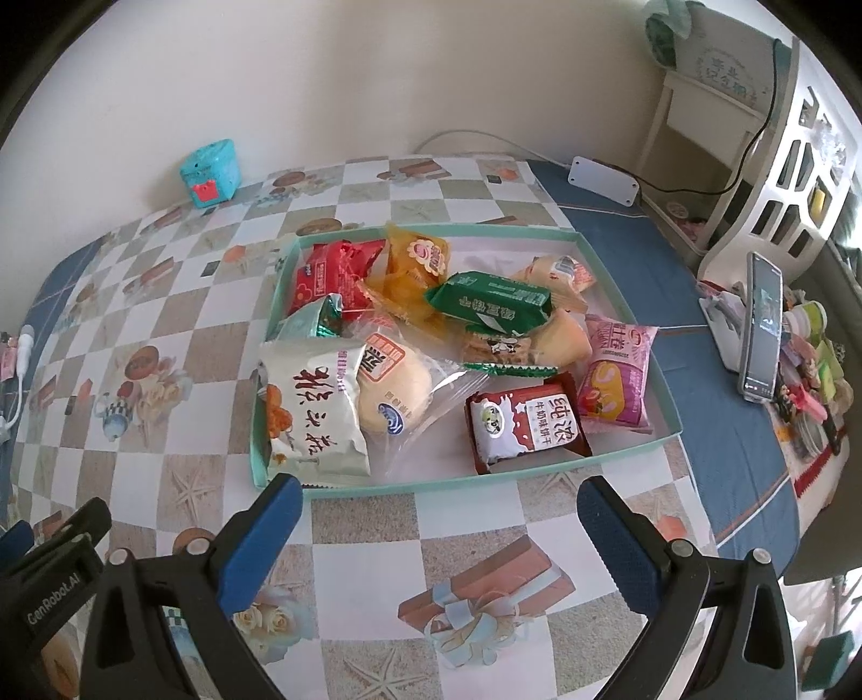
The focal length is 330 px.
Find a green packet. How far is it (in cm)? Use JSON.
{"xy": [504, 305], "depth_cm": 20.8}
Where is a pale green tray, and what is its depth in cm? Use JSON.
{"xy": [657, 382], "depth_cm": 22.6}
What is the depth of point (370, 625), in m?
0.15
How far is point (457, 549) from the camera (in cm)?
18.1
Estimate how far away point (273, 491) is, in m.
0.09
